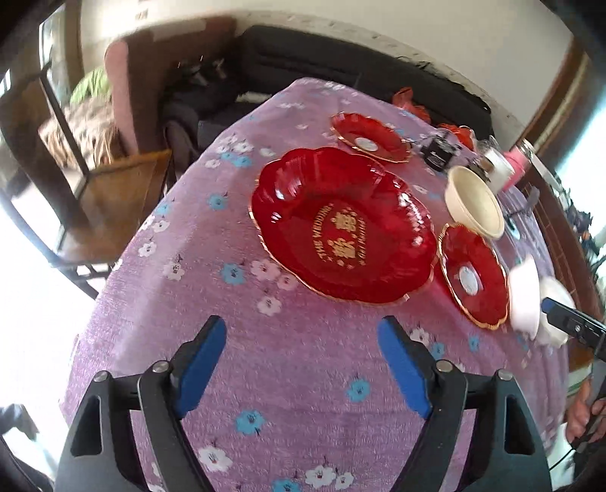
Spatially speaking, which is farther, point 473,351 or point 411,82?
point 411,82

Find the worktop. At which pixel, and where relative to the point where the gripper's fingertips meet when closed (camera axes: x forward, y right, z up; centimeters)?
[264,378], offset (3.6, -3.0, -6.4)

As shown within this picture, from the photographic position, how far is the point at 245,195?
0.255m

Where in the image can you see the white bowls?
(524, 298)

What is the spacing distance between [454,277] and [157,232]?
36.8 centimetres

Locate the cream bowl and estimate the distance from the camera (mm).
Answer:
(473, 200), 357 mm

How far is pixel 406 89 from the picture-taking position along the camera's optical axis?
0.903m

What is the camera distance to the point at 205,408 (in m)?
0.139

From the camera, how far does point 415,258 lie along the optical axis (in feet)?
0.776

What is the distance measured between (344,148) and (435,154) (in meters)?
0.210

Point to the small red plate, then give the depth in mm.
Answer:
[473,276], 281 mm

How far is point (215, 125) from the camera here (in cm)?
93.7

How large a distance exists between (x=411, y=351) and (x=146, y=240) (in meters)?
0.244

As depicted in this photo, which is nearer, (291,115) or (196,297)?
(196,297)

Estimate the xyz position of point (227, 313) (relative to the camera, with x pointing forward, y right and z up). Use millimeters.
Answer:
(187, -64, -50)

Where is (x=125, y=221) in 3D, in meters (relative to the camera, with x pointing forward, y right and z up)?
(0.508, -0.497, 0.093)

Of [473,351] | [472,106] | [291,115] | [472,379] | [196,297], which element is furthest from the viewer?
[472,106]

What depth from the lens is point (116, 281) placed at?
0.567ft

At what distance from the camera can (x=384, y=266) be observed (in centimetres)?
25.0

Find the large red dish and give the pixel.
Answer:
(341, 223)

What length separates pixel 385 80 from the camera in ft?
3.396

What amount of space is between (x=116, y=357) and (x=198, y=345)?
0.457 feet
